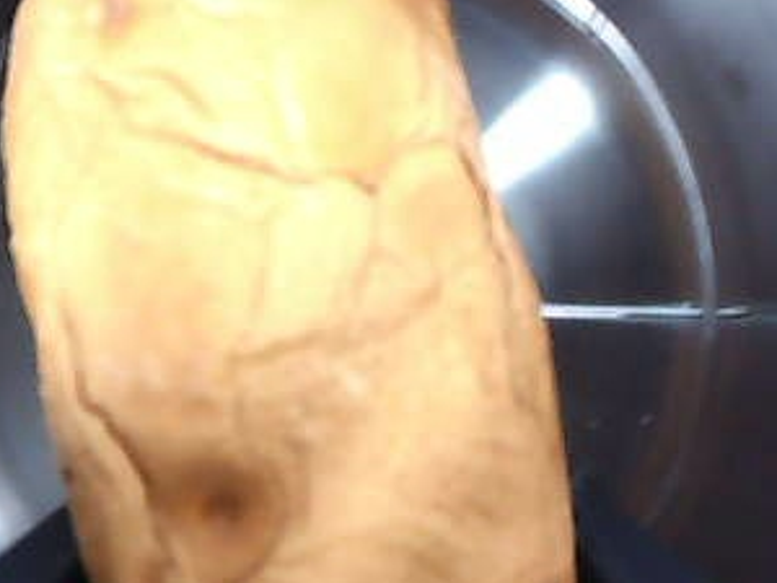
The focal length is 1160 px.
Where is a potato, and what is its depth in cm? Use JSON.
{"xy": [283, 467], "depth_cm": 8.7}
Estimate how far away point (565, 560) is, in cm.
9.8
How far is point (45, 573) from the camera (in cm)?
9.9
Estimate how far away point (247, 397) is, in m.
0.09
